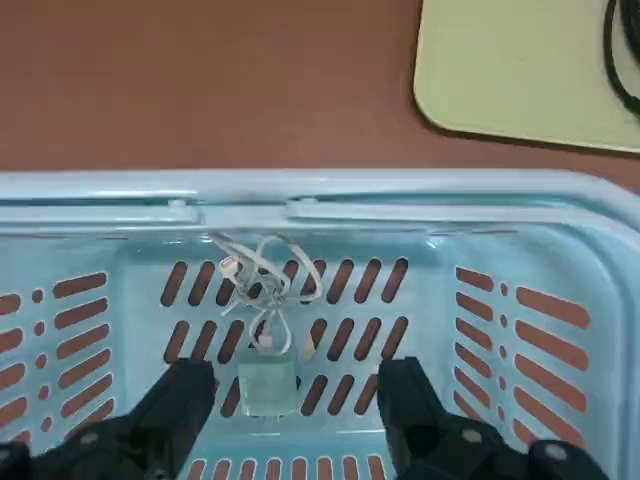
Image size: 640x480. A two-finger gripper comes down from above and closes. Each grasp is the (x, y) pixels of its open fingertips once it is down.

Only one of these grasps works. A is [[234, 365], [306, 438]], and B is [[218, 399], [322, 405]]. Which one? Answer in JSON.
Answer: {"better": "B", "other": "slips"}

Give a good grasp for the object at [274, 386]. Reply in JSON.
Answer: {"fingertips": [[229, 371], [310, 368]]}

